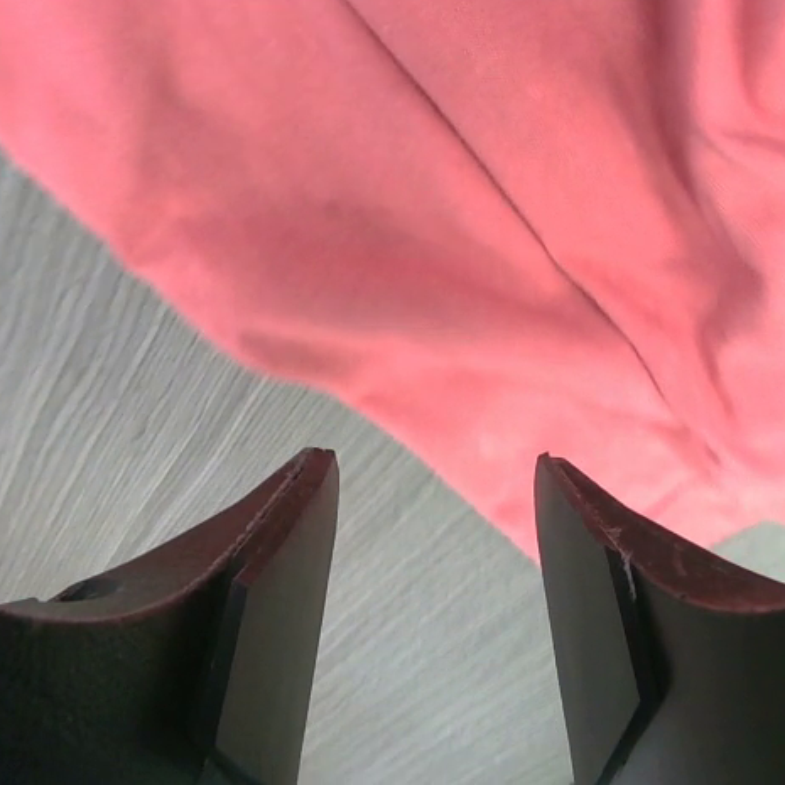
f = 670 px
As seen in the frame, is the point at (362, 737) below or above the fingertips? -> below
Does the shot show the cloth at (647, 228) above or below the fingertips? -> above
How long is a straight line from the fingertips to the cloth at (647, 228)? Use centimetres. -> roughly 7.5 cm
